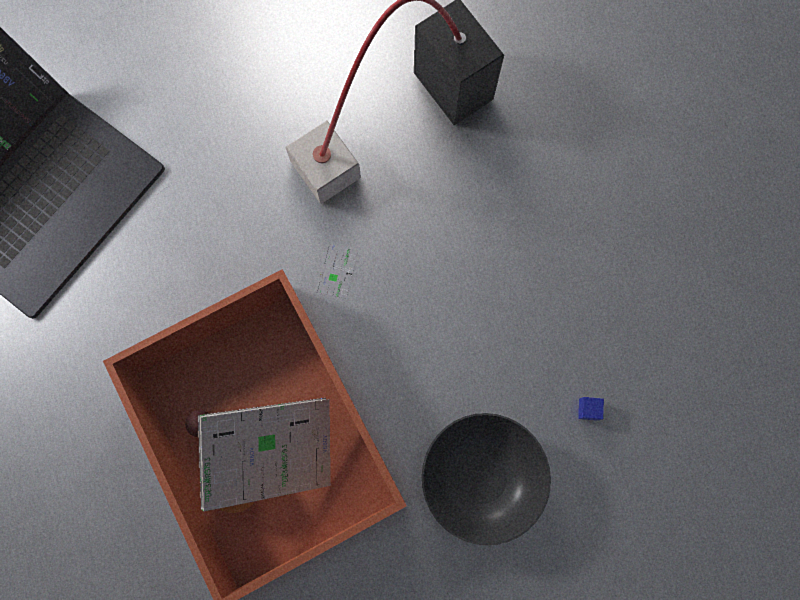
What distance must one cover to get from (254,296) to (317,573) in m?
0.441

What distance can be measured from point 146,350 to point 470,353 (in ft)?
1.678

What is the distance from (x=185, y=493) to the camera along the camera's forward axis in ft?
4.144

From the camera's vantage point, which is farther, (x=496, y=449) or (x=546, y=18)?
(x=546, y=18)

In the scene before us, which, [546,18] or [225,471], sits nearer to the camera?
[225,471]

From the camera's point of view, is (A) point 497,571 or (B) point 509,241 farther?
(B) point 509,241

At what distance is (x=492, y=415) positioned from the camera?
1267 mm

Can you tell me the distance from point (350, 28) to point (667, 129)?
588 millimetres

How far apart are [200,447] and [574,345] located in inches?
24.20

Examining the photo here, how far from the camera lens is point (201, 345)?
4.457 ft

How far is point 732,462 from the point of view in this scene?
1321mm

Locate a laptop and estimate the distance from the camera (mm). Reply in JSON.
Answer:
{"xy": [57, 181], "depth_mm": 1409}

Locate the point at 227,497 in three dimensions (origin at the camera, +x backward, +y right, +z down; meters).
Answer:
(-1.208, -0.252, 0.289)

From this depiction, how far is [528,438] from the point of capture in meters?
1.276

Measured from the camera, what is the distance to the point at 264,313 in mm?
1370

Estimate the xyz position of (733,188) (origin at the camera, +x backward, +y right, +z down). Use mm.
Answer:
(-1419, 572, -191)

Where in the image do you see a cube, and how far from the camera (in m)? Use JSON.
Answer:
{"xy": [591, 408], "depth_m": 1.307}

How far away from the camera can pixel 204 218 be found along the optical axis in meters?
1.408

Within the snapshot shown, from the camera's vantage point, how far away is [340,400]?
1.339 m
